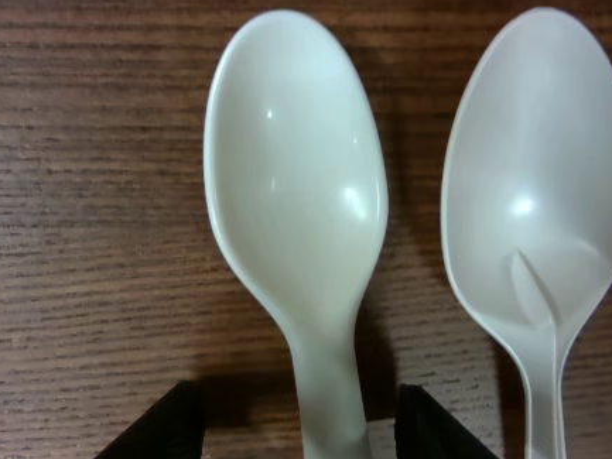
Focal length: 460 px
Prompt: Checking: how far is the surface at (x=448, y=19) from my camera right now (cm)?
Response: about 9.1 centimeters

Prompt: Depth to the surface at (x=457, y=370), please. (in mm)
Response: about 101 millimeters

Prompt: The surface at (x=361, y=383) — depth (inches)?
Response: about 3.9 inches

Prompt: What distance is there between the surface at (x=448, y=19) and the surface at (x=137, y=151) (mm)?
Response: about 66 millimeters

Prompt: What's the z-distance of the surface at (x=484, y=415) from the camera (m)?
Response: about 0.103 meters

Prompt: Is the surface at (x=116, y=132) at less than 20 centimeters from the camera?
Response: yes

